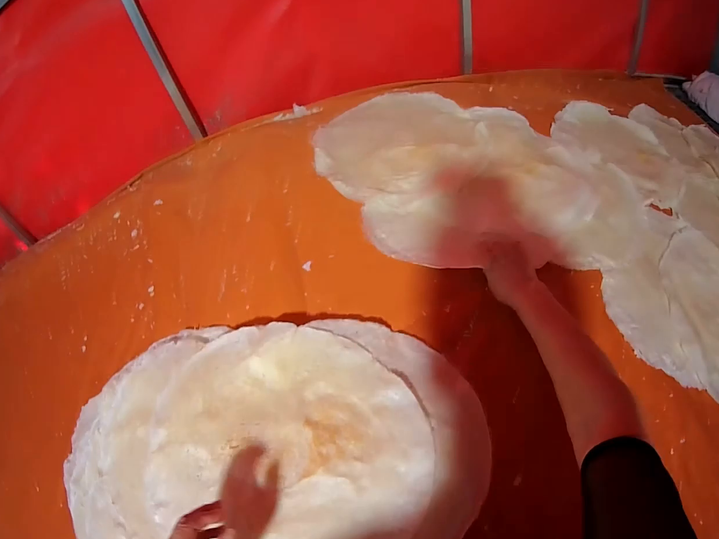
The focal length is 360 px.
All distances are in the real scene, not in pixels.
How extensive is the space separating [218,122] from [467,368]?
827mm

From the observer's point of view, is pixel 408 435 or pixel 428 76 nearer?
pixel 408 435

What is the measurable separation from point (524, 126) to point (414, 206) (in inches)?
14.49

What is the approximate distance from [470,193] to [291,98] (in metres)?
0.522

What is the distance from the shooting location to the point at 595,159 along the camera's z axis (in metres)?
0.661

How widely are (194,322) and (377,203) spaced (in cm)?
37.3

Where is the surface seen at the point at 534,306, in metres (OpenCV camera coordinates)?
(0.208, 0.042, 0.385)

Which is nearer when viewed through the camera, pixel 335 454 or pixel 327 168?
pixel 335 454

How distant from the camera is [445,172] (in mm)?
649

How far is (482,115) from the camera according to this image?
0.721m

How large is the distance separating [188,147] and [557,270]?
2.971 ft

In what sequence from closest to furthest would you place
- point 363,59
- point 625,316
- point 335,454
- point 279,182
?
point 335,454, point 625,316, point 279,182, point 363,59

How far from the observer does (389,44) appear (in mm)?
757

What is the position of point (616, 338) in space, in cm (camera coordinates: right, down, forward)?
(39.8, 9.9, 43.8)

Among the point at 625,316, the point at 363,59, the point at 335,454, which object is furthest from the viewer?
the point at 363,59

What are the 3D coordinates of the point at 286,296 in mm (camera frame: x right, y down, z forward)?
(-112, 41, 542)

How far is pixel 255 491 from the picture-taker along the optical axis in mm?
353

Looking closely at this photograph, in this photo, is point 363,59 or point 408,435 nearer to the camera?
point 408,435

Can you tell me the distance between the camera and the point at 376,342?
1.566 feet

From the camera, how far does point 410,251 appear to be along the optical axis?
0.567 meters

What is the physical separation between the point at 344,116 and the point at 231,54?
0.314 metres

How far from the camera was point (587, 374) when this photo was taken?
0.281 m

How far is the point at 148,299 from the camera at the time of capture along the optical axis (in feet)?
1.882
